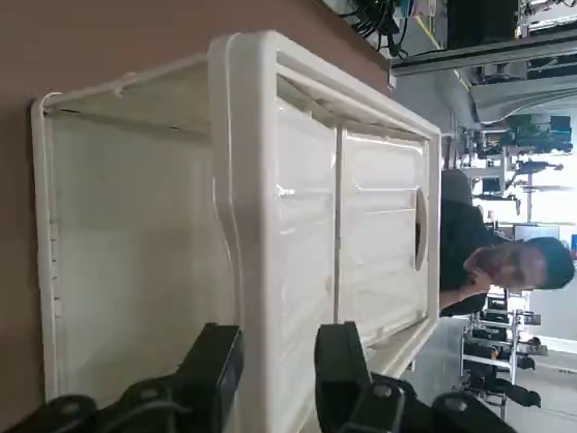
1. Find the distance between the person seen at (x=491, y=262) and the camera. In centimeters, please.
131cm
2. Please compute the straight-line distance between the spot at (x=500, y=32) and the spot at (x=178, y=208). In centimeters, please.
515cm
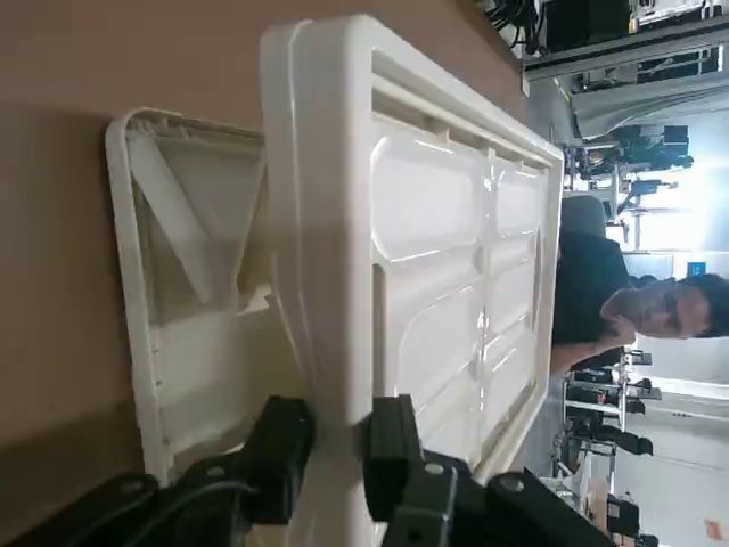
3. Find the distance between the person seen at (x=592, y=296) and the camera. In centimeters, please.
130cm
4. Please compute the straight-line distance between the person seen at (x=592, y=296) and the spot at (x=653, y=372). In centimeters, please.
621cm
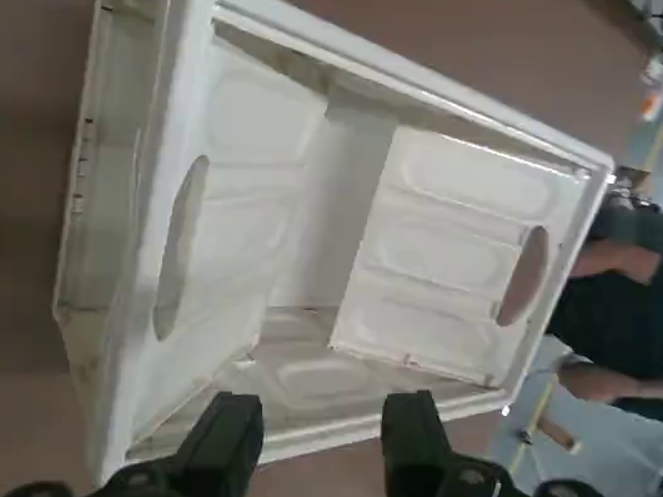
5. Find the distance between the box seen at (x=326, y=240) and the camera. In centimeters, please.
54cm
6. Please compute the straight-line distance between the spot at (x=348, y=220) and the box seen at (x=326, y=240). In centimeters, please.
4cm
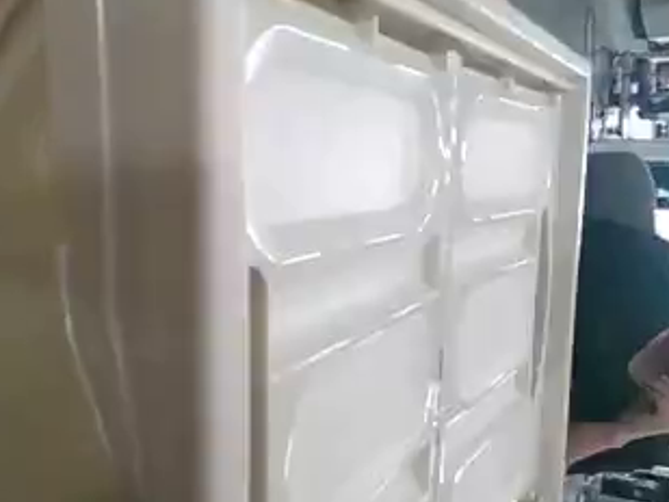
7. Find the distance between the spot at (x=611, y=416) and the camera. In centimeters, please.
137cm
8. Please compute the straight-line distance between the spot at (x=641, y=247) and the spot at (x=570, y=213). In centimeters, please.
110cm
